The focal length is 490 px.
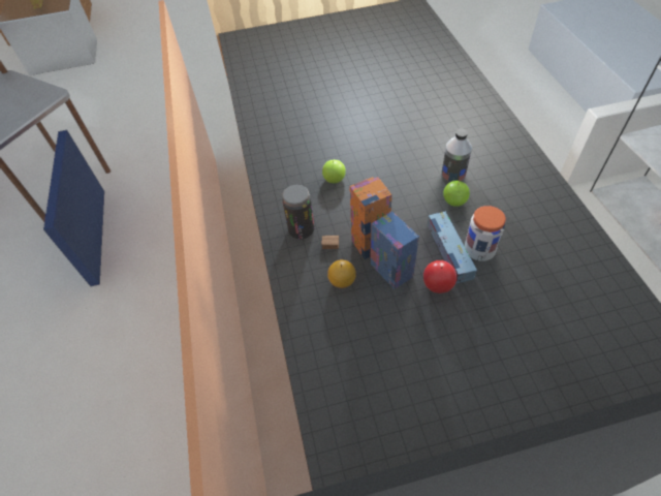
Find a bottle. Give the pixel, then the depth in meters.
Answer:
(457, 157), 1.293 meters

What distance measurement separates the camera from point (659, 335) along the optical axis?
1.069 metres

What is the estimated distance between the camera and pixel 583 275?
117.3cm

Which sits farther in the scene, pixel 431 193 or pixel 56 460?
pixel 56 460

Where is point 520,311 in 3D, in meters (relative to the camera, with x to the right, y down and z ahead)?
(0.436, 0.146, 1.124)

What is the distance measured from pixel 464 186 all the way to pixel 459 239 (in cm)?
16.5

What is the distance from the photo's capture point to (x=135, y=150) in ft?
8.301

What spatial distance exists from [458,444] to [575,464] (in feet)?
0.812

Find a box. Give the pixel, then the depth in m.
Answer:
(451,246), 1.196 m

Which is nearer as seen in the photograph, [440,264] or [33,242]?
[440,264]

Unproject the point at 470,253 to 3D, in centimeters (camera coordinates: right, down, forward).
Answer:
(34.6, 1.4, 120.7)

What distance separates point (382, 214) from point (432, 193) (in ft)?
0.959

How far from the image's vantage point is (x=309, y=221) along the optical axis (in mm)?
1245

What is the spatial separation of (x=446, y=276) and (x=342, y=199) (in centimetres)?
39.6

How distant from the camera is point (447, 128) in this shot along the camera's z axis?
1523mm

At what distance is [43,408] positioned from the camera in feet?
5.632

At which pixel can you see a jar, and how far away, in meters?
(297,211), 1.195 meters

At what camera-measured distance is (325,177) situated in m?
1.375

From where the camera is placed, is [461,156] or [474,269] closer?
[474,269]

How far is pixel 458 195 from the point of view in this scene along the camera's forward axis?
1281mm
